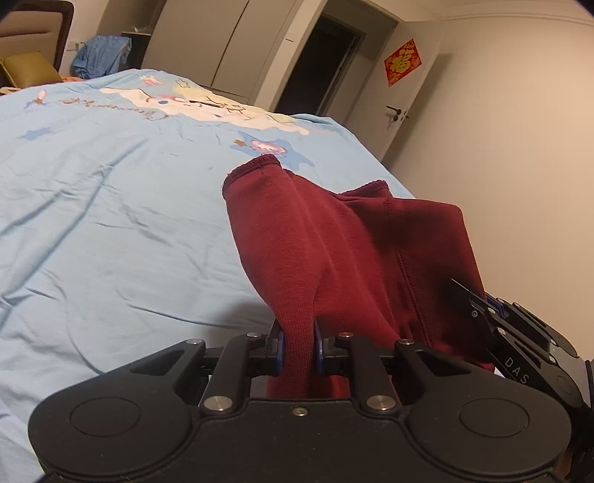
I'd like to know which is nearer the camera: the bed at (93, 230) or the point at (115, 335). point at (115, 335)
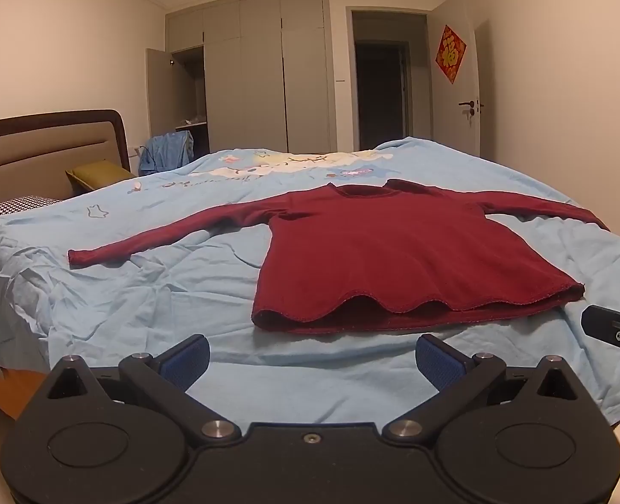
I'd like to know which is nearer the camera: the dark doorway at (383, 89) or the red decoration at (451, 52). red decoration
